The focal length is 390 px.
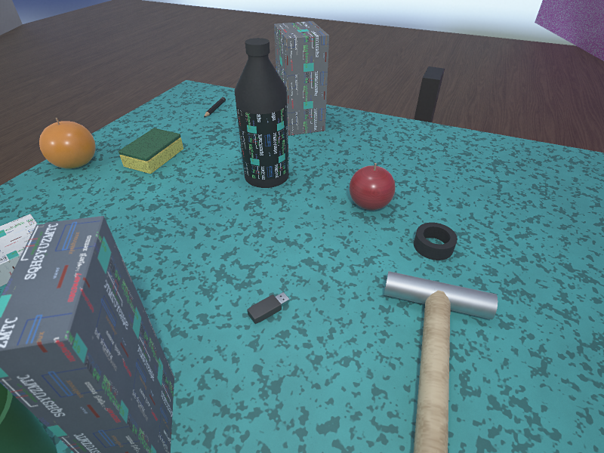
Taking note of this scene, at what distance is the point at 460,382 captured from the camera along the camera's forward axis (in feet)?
1.151

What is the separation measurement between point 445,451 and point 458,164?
457 mm

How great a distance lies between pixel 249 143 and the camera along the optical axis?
0.537m

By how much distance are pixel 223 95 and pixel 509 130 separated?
2.224 meters

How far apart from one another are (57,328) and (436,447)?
10.47 inches

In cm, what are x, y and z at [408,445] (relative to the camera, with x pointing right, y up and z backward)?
(8.6, -17.7, -31.1)

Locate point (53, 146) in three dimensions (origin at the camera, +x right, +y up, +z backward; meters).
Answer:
(-0.367, 0.119, -0.572)

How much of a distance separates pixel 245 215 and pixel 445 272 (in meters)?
0.267

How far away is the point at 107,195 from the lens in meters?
0.566

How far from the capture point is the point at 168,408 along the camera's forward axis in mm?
319

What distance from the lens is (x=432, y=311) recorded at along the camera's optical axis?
0.381 m

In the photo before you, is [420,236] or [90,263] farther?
[420,236]

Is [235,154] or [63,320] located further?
[235,154]

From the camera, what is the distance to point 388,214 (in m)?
0.532

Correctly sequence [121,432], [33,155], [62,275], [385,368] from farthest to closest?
[33,155] → [385,368] → [121,432] → [62,275]

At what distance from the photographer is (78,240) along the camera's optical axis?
0.211 m

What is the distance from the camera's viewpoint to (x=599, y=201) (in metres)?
0.554
